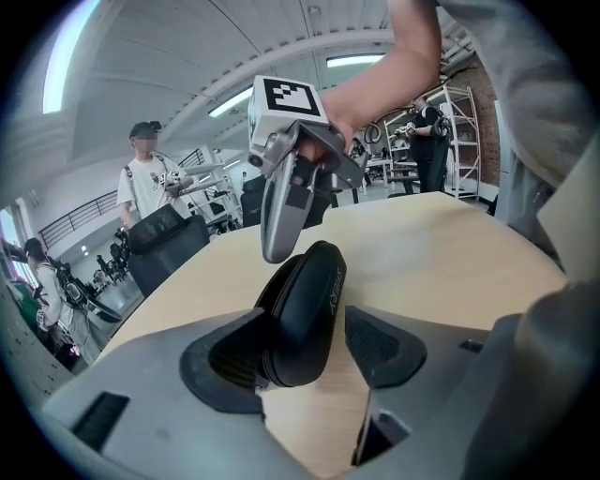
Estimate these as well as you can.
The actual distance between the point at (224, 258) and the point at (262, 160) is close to 37.1 cm.
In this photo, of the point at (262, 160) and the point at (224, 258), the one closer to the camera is the point at (262, 160).
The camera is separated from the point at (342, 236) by 33.2 cm.
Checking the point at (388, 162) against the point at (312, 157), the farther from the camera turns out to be the point at (388, 162).
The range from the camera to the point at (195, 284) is 31.6 cm.
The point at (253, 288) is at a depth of 25.9 cm.
